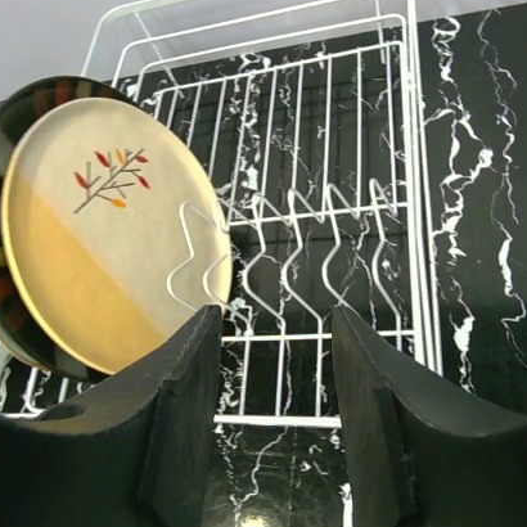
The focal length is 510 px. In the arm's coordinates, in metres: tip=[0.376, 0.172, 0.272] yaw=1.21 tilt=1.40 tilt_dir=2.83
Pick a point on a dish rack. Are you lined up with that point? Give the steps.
Dish rack: pixel (269, 122)
Where the gripper would land if lowered vertically: (391, 447)
Offset right in the image ≈ -0.087 m
Offset up in the image ≈ 0.325 m
Image right, in the arm's axes = (cos(yaw), sin(yaw)) = (cos(1.21), sin(1.21)) = (0.353, 0.936)
Image up, in the arm's axes = (-sin(yaw), cos(yaw)) = (-0.936, 0.353)
Move = offset right · image right + offset up · image up = -0.087 · (0.353, 0.936) + 0.325 · (-0.936, 0.353) = (-0.335, 0.033) m
Goal = tip + move = (0.376, 0.172) + (-0.335, 0.033) = (0.041, 0.205) m
Distance to move = √((-0.335)² + 0.033²) = 0.337 m
Lined up (within 0.02 m)? 0.337 ≥ 0.02, so no
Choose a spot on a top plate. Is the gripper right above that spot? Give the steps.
Top plate: pixel (100, 178)
Where the gripper would land if lowered vertically: (391, 447)
Offset right in the image ≈ -0.165 m
Offset up in the image ≈ 0.169 m
Image right, in the arm's axes = (cos(yaw), sin(yaw)) = (cos(1.21), sin(1.21)) = (0.353, 0.936)
Image up, in the arm's axes = (-sin(yaw), cos(yaw)) = (-0.936, 0.353)
Move = offset right · image right + offset up · image up = -0.165 · (0.353, 0.936) + 0.169 · (-0.936, 0.353) = (-0.216, -0.095) m
Goal = tip + move = (0.376, 0.172) + (-0.216, -0.095) = (0.160, 0.077) m
Distance to move = √((-0.216)² + (-0.095)²) = 0.236 m
Lined up (within 0.02 m)? 0.236 ≥ 0.02, so no
